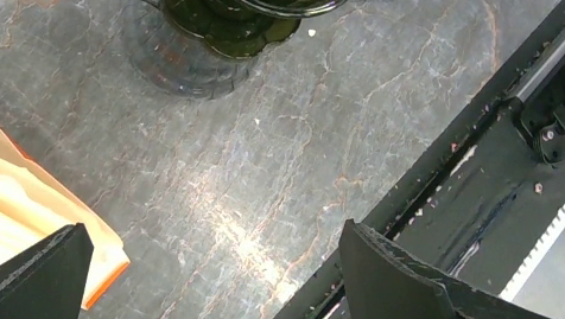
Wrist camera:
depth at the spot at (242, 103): 42.2 cm
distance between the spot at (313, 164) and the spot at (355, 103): 7.1 cm
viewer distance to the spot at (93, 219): 28.9 cm
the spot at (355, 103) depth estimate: 46.8 cm
